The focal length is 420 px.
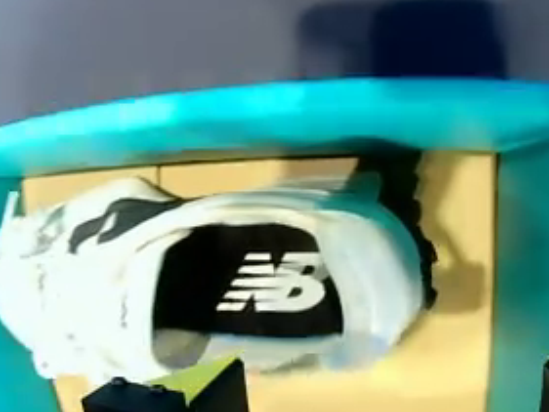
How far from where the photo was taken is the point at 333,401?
0.800 feet

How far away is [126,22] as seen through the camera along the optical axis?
0.273 meters

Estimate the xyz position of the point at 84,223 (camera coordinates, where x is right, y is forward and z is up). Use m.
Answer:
(-0.107, 0.214, -0.009)

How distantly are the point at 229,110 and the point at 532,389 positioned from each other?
0.169m

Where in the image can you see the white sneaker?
(90,295)

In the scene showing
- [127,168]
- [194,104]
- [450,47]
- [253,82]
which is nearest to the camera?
[194,104]

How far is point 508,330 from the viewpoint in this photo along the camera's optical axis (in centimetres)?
18.4

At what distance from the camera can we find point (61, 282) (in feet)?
0.604

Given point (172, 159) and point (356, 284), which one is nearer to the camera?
point (356, 284)

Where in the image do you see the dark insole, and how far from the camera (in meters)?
(256, 284), 0.204 meters

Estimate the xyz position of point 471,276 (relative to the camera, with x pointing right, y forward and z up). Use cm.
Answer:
(11.2, 21.7, -4.2)

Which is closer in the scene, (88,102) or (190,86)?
(190,86)

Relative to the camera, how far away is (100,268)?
0.163m

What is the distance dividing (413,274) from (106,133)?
4.46 inches

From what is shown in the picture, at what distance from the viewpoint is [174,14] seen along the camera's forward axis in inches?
10.31

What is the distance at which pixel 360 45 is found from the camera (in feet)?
0.756

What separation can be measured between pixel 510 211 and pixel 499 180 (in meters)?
0.028

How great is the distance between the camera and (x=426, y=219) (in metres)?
0.222

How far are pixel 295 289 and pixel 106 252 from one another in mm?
90
